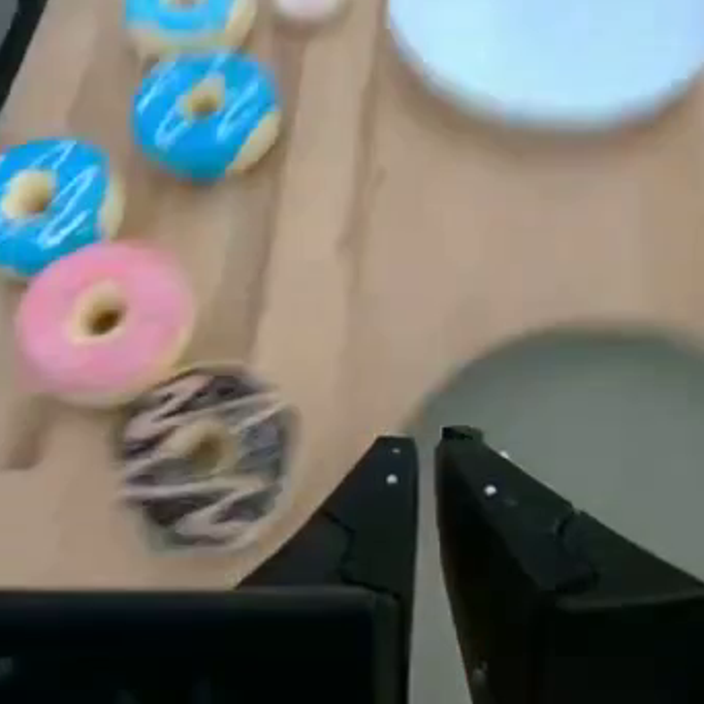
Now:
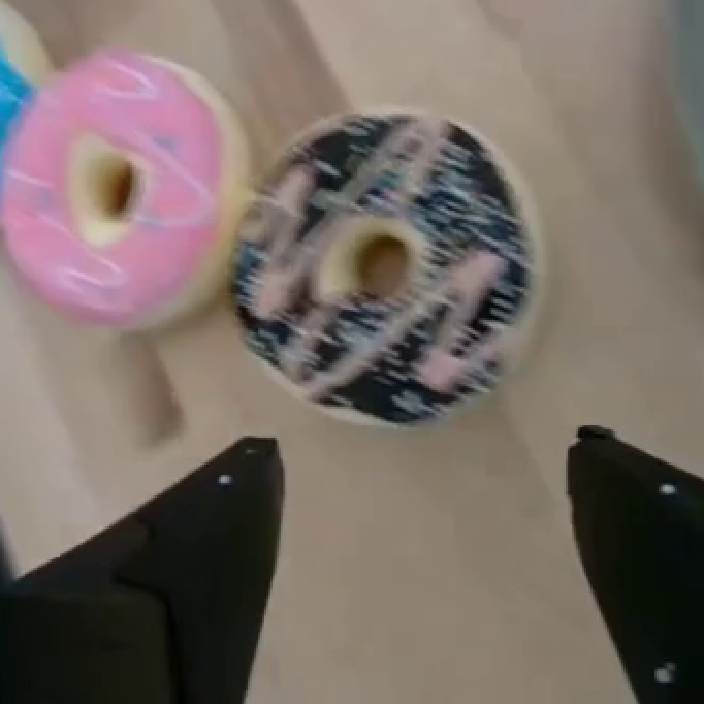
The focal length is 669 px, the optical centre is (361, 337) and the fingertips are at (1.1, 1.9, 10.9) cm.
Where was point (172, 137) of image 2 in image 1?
[152, 317]
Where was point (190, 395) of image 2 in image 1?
[53, 452]
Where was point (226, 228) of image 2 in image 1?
[144, 379]
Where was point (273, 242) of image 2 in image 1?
[163, 404]
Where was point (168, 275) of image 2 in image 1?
[96, 381]
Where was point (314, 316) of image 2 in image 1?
[156, 454]
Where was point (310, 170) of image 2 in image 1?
[207, 382]
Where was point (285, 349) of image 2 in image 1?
[130, 459]
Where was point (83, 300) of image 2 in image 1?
[39, 363]
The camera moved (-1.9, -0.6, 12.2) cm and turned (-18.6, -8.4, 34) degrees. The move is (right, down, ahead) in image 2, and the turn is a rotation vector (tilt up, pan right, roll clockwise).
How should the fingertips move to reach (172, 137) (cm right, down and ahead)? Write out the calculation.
Same point in image 1: (152, 317)
Lens distortion: small
With the camera's turn undone = (152, 317) rotated by (18.6, 8.4, -34) degrees = (207, 203)
Parallax in y = 203 - 137 = 66 px
Pixels from centre = 203 - 337 = -134 px
Depth = (focal length * move down - pixels from centre * move ahead) / parallax = (669 * (-0.6) - (-134) * 12.2) / 66 = (-401.4 - (-1634.8)) / 66 = 1233.4 / 66 = 18.7 cm
Right of the camera = (x - centre x) * depth / focal length = (172 - 361) * 18.7 / 669 = -5.3 cm
Down from the camera = (y - centre y) * depth / focal length = (137 - 337) * 18.7 / 669 = -5.6 cm
From the fingertips = (right, down, depth) - fingertips = (-5.3, -5.6, 18.7) - (1.1, 1.9, 10.9) = (-6.4, -7.5, 7.8) cm
Between the fingers? no
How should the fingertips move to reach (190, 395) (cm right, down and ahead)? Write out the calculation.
Same point in image 1: (53, 452)
Lens distortion: small, but there's too little parallax to triangulate reliably
Depth: about 21.5 cm
Right of the camera = (x - centre x) * depth / focal length = (190 - 361) * 21.5 / 669 = -5.5 cm
Down from the camera = (y - centre y) * depth / focal length = (395 - 337) * 21.5 / 669 = 1.9 cm
From the fingertips = (right, down, depth) - fingertips = (-5.5, 1.9, 21.5) - (1.1, 1.9, 10.9) = (-6.6, 0.0, 10.6) cm
Between the fingers? no
